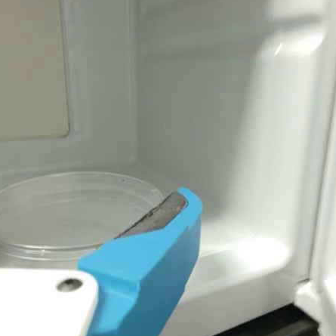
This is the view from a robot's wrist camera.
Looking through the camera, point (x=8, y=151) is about 38 cm away.
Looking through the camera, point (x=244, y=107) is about 25 cm away.
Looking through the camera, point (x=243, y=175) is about 26 cm away.
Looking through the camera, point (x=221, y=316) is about 20 cm away.
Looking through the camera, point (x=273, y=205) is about 23 cm away.
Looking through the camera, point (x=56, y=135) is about 39 cm away.
